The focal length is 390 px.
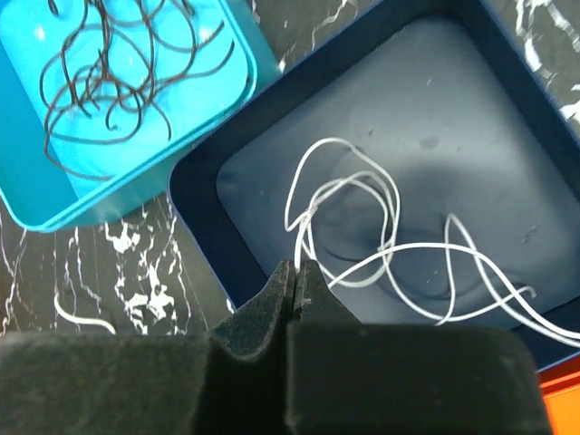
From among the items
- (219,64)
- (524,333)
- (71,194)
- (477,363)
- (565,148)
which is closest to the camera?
(477,363)

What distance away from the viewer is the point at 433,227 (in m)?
0.23

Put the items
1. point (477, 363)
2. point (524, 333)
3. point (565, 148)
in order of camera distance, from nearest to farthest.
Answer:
1. point (477, 363)
2. point (565, 148)
3. point (524, 333)

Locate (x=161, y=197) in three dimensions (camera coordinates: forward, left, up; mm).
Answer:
(290, 91, 15)

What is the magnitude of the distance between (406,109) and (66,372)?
228mm

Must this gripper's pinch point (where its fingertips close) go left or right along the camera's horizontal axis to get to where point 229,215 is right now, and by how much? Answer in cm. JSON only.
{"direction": "left", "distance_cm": 4.4}

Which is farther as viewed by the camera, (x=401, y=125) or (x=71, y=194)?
(x=71, y=194)

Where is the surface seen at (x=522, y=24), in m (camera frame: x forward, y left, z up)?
(0.206, -0.128, 0.107)

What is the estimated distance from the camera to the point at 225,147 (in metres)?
0.24

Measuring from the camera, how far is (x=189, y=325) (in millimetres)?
294

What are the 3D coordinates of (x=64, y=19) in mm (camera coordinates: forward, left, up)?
(296, 162, 144)

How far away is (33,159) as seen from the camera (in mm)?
287

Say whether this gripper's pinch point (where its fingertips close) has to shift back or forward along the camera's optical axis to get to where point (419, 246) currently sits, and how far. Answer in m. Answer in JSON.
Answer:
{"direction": "forward", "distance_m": 0.080}

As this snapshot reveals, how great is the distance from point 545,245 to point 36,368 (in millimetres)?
243

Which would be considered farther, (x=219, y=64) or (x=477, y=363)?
(x=219, y=64)

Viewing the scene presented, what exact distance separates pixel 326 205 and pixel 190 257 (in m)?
0.11

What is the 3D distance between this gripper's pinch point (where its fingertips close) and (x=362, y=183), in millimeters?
108

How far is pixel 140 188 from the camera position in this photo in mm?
258

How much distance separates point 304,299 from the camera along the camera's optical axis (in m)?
0.10

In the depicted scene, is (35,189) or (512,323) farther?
(35,189)

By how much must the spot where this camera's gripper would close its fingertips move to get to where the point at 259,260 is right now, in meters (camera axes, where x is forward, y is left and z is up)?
(0.118, 0.023, -0.010)

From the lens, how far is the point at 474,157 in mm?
219

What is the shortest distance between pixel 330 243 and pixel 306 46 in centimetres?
12.5

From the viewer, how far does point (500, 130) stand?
0.699 ft

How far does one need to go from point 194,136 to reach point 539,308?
218mm

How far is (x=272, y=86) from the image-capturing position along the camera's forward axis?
7.68 inches

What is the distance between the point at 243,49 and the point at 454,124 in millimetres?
124
